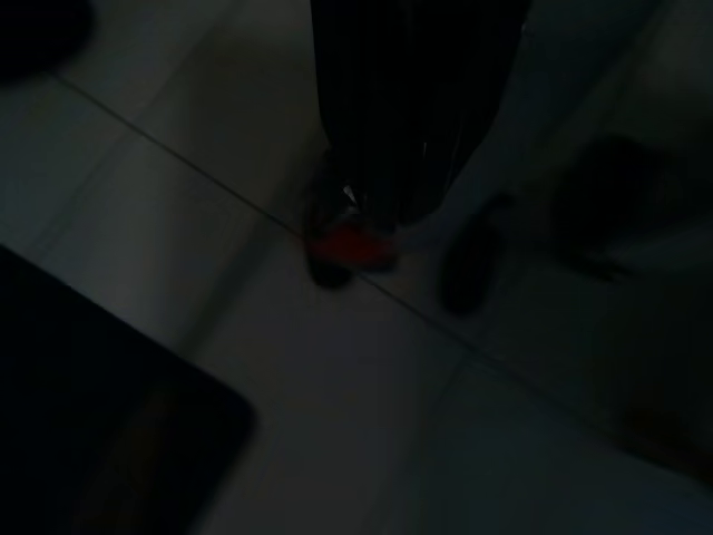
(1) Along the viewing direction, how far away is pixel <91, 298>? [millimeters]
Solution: ~619 mm.
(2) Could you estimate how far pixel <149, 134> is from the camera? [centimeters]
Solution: ~66.5 cm.
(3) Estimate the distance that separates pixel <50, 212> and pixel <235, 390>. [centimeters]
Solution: ~36.7 cm.
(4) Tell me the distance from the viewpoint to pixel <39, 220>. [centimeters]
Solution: ~62.6 cm.
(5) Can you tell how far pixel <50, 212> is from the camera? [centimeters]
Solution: ~62.9 cm.
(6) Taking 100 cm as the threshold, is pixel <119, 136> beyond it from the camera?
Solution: No.
